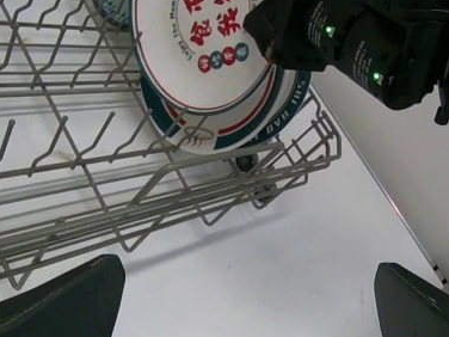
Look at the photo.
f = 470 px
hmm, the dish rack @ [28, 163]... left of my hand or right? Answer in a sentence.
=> To center on the dish rack @ [28, 163], the arm must translate left.
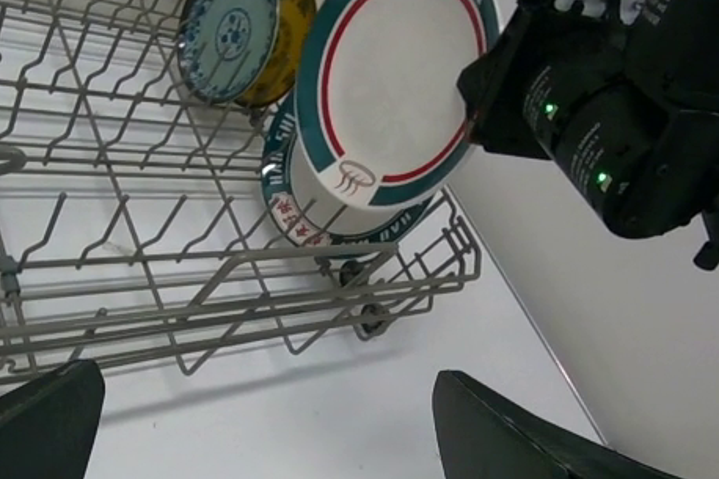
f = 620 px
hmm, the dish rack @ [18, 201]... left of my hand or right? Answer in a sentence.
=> To center on the dish rack @ [18, 201], the arm must translate left.
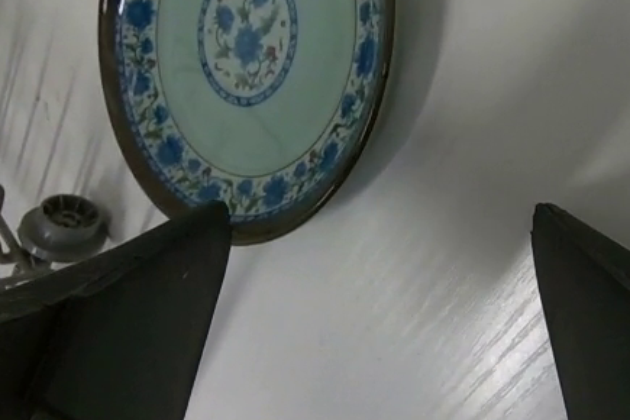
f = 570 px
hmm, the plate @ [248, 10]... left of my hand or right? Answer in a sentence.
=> To center on the plate @ [248, 10], the arm must translate left.
